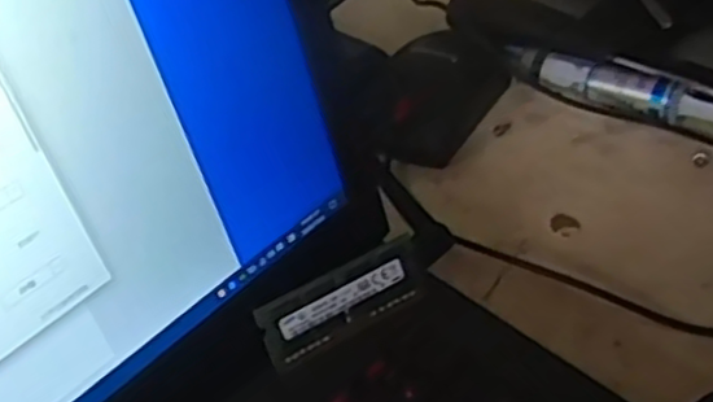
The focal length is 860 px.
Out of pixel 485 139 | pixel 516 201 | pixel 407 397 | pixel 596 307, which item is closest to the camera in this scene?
pixel 407 397

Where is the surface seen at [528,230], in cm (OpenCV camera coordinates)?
(8.0, 1.4, 40.3)

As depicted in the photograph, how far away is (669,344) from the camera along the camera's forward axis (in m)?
0.355

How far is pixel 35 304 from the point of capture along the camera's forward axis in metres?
0.252

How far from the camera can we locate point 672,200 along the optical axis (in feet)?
1.343

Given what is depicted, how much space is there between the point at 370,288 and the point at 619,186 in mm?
149

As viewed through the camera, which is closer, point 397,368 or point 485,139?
point 397,368

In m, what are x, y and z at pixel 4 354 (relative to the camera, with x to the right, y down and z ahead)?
(-0.103, 0.045, 0.251)

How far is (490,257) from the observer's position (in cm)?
38.5

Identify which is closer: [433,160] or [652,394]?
[652,394]

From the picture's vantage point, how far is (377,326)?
330 millimetres

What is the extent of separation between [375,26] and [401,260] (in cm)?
25.2

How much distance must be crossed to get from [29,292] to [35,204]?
2.7 centimetres

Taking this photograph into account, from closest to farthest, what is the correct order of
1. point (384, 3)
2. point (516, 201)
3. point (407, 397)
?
point (407, 397) < point (516, 201) < point (384, 3)

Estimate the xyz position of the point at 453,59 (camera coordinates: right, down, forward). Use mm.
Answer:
(50, -74, 450)

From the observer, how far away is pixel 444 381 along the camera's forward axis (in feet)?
1.032

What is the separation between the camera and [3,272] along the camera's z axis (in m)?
0.242

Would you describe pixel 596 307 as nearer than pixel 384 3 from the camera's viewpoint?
Yes

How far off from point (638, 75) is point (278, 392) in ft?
0.818

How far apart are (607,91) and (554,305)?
0.425ft

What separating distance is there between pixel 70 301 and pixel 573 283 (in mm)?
211

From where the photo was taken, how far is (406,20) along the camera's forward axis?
1.710 feet

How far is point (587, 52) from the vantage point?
46.2cm
